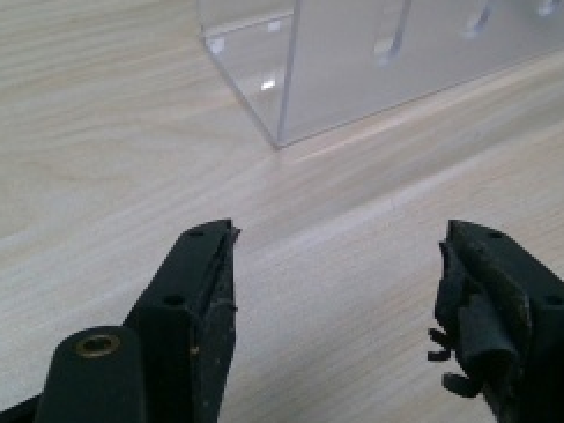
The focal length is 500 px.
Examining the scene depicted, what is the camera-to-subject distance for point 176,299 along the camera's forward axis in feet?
0.251

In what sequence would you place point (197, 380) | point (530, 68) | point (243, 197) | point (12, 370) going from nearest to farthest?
point (197, 380) → point (12, 370) → point (243, 197) → point (530, 68)

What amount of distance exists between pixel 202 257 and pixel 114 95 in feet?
0.412

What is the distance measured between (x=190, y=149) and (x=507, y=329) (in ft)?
0.429

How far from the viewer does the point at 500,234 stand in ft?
0.306

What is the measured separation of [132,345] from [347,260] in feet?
0.333

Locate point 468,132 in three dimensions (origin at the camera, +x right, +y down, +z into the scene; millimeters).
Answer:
(74, -31, 199)

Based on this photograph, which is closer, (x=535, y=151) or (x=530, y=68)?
(x=535, y=151)

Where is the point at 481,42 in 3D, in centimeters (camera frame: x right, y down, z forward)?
(7.8, -6.5, 19.5)

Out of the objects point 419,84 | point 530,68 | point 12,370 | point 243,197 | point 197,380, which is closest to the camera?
point 197,380

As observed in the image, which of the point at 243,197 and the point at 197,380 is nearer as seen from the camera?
the point at 197,380

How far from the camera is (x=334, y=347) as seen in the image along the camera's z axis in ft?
0.475

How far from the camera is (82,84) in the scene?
0.193m

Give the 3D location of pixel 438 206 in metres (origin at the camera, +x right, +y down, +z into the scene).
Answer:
(0.056, -0.002, 0.177)

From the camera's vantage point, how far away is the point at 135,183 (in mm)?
170

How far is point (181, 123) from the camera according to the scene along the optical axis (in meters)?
0.187

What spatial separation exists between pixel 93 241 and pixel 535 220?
151 mm

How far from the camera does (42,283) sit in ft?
0.485

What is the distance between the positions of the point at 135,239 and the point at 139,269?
1.1 cm

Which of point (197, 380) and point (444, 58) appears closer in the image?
point (197, 380)

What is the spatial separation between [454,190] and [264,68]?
9.0 centimetres

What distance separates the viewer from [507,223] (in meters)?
0.176

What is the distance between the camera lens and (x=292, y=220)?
168 millimetres
